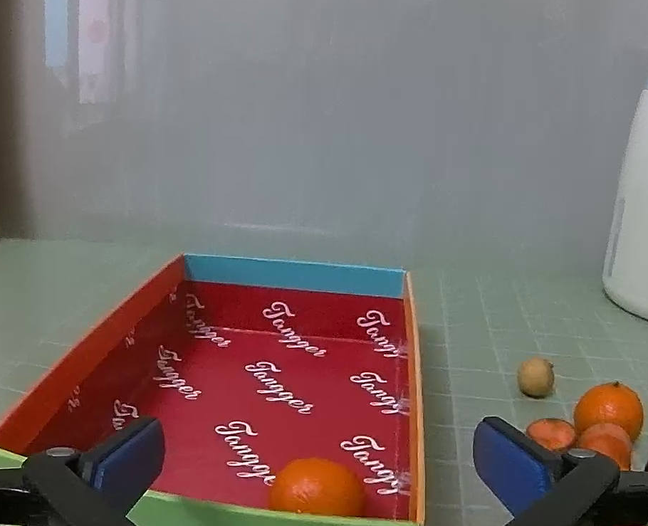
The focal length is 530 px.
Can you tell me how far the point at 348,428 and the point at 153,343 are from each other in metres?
0.14

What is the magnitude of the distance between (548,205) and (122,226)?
515 millimetres

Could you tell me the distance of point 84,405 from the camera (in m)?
0.25

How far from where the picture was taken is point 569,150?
1.732 feet

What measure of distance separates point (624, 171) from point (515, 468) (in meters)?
0.45

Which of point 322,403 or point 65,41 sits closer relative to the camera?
point 322,403

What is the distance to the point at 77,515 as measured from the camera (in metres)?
0.07

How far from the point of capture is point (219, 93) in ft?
1.90

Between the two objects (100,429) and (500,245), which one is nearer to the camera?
(100,429)

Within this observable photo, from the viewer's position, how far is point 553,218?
55.3 centimetres

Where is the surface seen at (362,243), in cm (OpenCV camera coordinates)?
(4.4, -2.2, 60.0)

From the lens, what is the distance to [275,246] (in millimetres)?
620

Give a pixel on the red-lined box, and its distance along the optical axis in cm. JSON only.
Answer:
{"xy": [207, 317], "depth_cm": 40.3}

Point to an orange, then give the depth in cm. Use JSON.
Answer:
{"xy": [317, 485], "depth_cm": 19.8}

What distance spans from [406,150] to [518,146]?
4.80 inches

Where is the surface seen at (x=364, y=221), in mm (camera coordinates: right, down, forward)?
(45, -46, 592)

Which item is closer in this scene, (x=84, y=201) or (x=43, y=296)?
(x=43, y=296)

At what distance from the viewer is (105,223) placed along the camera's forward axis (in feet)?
2.14

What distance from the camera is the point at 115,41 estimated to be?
0.58m
